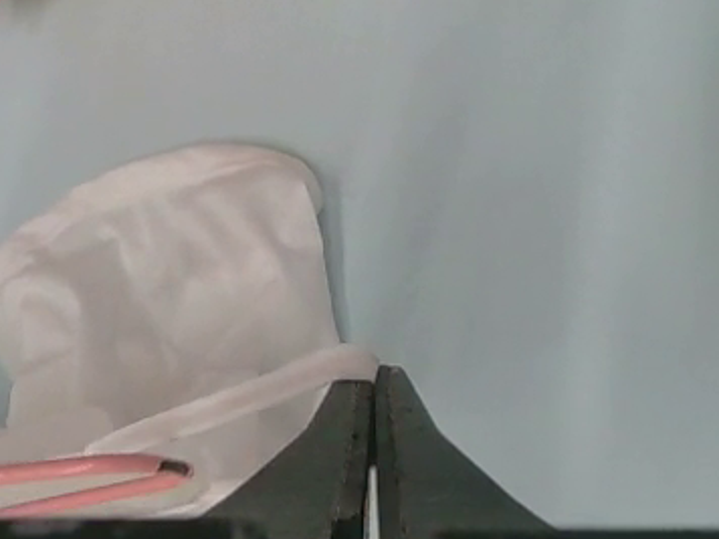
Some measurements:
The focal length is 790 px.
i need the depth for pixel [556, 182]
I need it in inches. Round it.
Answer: 13 inches
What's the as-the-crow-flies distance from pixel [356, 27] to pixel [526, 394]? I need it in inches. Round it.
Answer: 7 inches
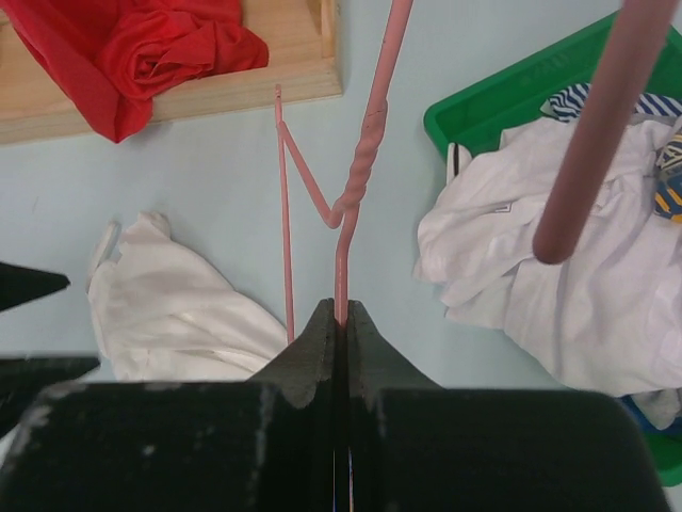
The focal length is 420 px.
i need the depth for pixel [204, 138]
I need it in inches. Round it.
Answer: 21 inches
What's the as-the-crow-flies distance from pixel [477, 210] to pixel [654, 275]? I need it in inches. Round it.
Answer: 5 inches
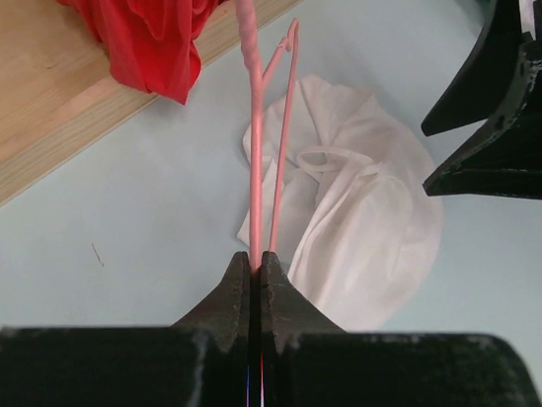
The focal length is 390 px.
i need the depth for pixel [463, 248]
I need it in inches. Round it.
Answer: 15 inches
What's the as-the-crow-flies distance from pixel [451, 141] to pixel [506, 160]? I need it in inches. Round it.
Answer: 8 inches
